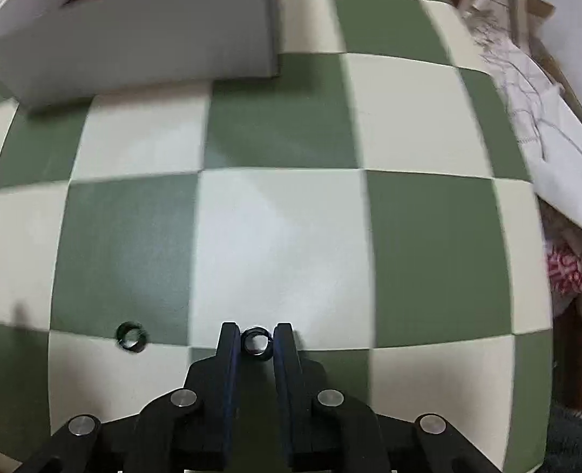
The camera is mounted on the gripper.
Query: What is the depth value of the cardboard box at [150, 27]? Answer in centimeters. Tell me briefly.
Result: From the lens, the cardboard box at [150, 27] is about 12.4 centimeters away.
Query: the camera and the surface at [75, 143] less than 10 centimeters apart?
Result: no
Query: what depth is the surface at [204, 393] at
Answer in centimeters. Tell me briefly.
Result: Measured from the camera, the surface at [204, 393] is 7.4 centimeters away.
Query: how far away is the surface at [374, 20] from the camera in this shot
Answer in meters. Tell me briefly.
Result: The distance from the camera to the surface at [374, 20] is 0.186 meters.
